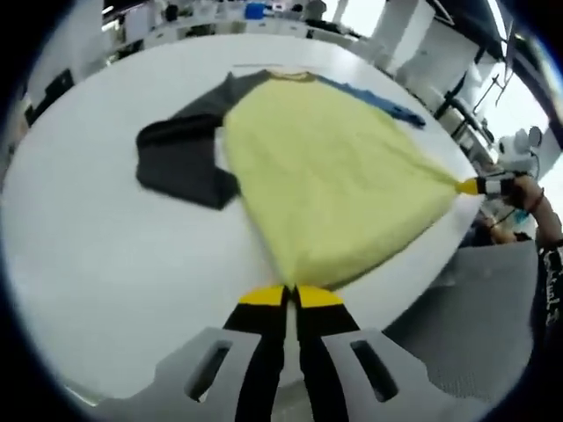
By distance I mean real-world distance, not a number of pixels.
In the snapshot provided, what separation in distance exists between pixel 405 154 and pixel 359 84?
31.0 cm

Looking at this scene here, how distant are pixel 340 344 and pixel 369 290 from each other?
12.9 centimetres

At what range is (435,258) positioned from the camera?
0.651 feet

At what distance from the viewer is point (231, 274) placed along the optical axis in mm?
147

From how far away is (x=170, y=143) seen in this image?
19.1 cm

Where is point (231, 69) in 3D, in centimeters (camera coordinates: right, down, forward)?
(-13.3, -32.1, 33.8)

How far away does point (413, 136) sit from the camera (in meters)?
0.36

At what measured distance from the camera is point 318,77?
375 millimetres

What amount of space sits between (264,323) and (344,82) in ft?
1.82

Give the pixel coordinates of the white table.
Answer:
[106, 264]

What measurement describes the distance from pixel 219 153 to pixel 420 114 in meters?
0.68

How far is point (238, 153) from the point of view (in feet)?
0.68

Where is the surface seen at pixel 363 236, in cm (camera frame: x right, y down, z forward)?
(7.4, 2.9, 17.2)

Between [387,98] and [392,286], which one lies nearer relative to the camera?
[392,286]

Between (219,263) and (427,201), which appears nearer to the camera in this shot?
(219,263)

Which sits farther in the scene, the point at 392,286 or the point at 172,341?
the point at 392,286

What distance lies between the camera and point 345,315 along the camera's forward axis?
75 mm

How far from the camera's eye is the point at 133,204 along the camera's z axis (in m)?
0.15
